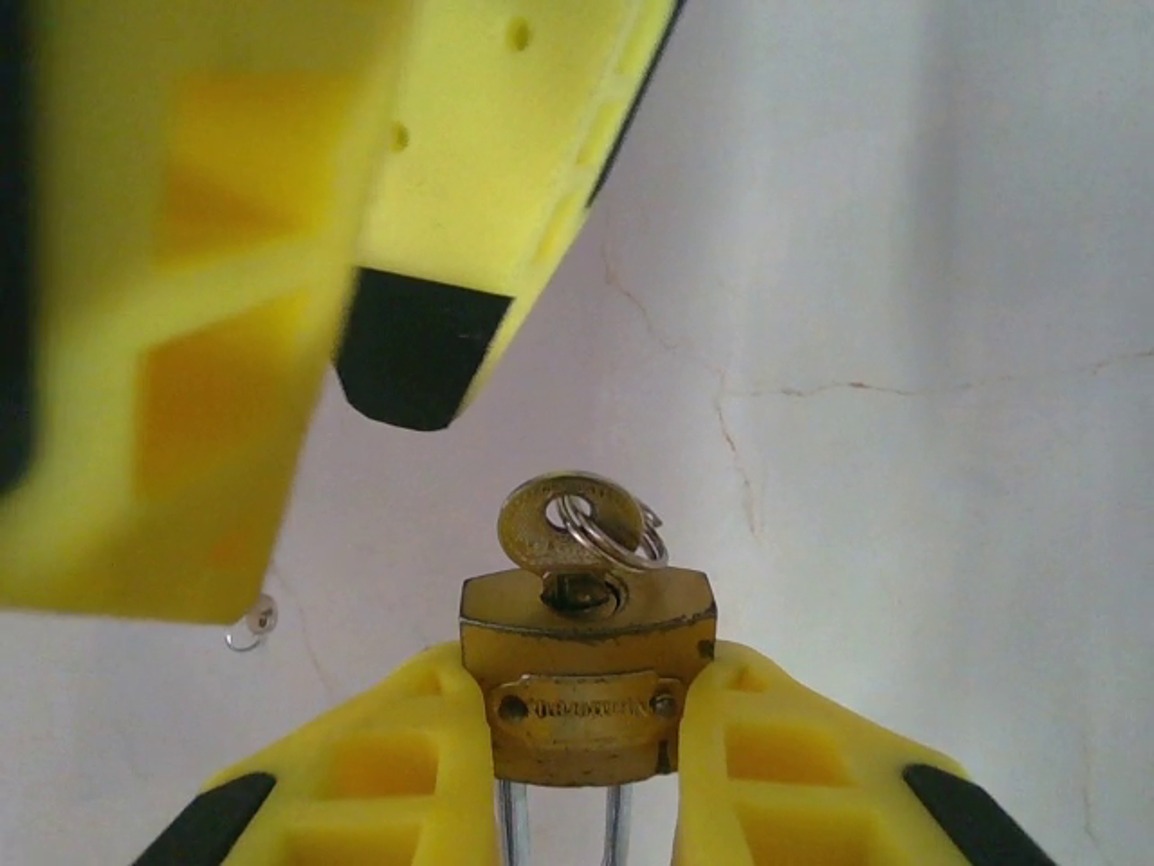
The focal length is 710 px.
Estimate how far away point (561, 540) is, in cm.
8.8
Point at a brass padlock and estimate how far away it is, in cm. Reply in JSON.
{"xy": [586, 641], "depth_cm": 7.9}
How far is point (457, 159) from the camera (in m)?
0.075
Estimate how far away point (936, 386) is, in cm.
16.3
